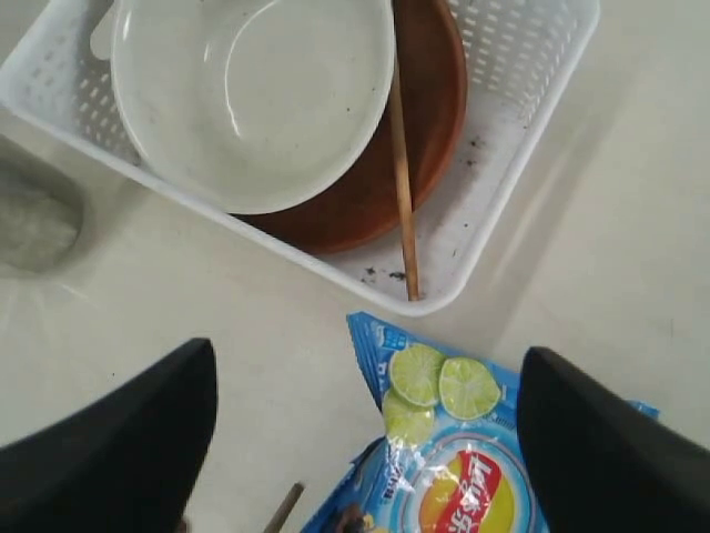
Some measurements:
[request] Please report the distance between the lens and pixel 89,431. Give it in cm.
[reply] 7.6 centimeters
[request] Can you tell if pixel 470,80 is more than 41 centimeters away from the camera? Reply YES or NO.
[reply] NO
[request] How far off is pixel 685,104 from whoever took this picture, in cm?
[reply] 28.2 centimeters
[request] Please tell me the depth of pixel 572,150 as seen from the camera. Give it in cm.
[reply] 28.4 centimeters
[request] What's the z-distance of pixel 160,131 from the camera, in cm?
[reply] 24.8 centimeters
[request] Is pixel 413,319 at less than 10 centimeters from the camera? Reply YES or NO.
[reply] NO
